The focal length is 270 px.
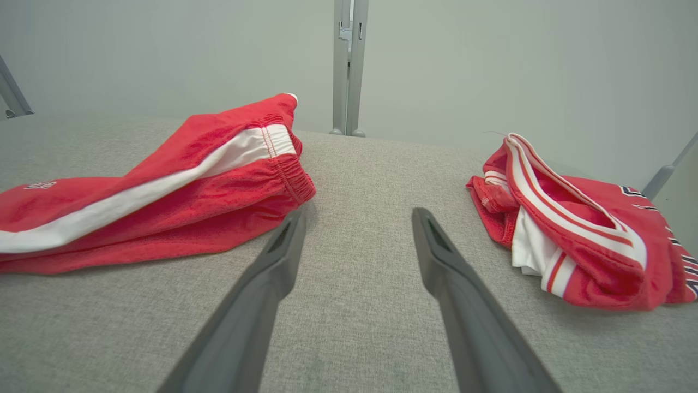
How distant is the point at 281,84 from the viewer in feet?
2.218

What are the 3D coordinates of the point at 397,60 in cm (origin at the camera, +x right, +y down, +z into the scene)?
(12.2, -32.3, 63.3)

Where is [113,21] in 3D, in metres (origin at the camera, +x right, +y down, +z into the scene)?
(-0.558, -0.418, 0.606)

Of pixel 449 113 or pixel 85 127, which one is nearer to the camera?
pixel 85 127

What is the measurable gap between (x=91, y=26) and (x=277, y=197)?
31.84 inches

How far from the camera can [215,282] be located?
192 mm

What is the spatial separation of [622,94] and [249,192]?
3.025ft

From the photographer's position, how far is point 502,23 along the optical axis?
571 mm

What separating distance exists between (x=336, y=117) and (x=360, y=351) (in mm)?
635

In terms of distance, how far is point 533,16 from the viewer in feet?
1.829

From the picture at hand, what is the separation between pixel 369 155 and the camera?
1.190 ft

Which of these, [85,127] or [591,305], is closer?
[591,305]

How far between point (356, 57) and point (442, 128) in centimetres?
29.1

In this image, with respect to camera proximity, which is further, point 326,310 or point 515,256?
point 515,256

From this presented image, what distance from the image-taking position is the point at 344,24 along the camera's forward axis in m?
0.593

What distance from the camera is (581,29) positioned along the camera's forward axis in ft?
1.846

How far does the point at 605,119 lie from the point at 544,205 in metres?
0.730

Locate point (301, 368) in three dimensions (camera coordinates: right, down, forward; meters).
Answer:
(-0.026, 0.100, 0.153)

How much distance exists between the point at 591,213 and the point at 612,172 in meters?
0.811

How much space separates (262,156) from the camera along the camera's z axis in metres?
0.199

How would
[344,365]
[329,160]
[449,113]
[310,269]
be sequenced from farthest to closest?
[449,113] → [329,160] → [310,269] → [344,365]

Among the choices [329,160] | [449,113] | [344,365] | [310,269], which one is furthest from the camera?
[449,113]

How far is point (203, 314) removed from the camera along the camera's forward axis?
174 millimetres
